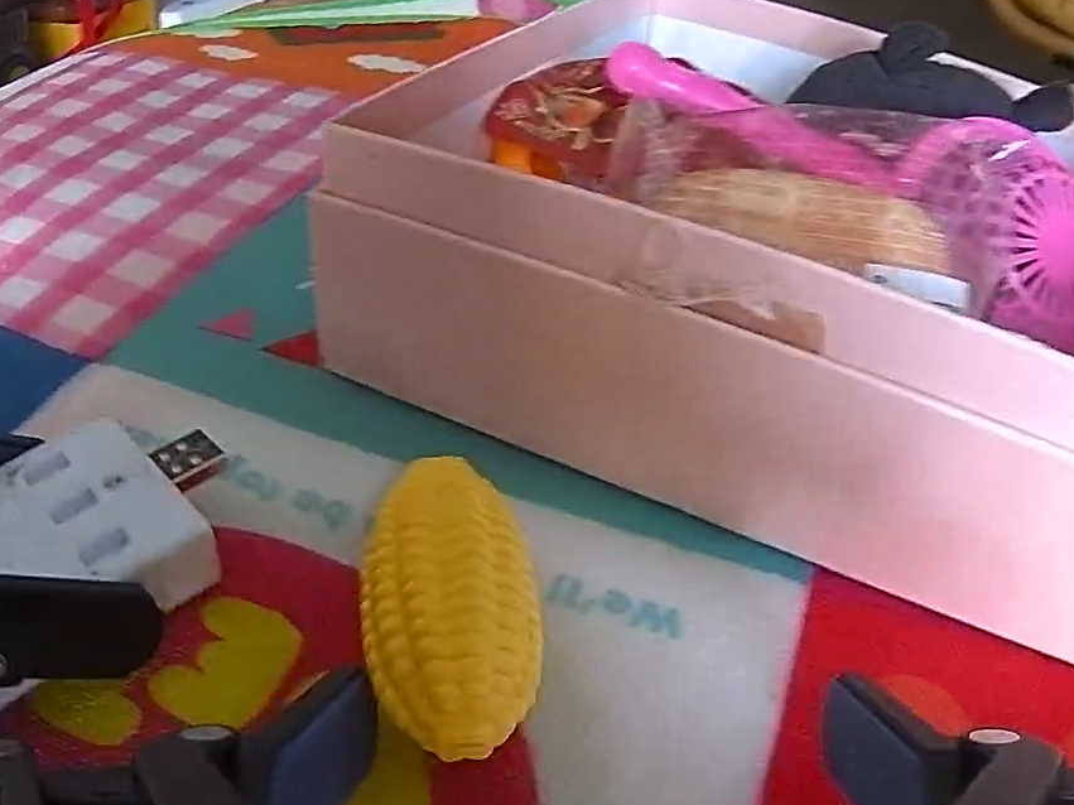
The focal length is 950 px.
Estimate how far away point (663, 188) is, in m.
0.20
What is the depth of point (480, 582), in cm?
14.2
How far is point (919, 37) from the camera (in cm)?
25.7
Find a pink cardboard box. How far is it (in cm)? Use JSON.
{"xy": [1015, 486], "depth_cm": 16.7}
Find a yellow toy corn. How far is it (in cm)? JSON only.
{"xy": [447, 578], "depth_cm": 14.1}
